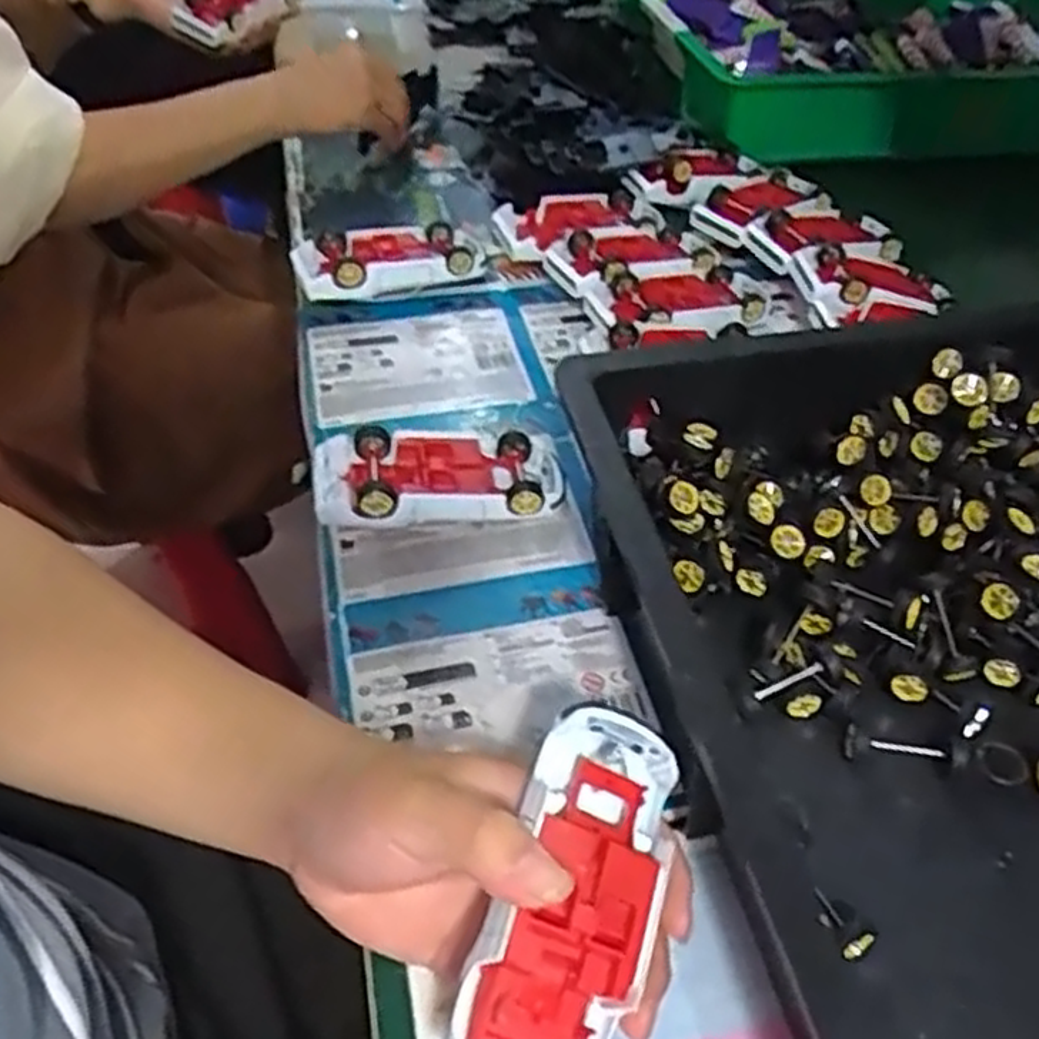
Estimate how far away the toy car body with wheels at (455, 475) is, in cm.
52.3
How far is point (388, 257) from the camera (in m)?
0.653
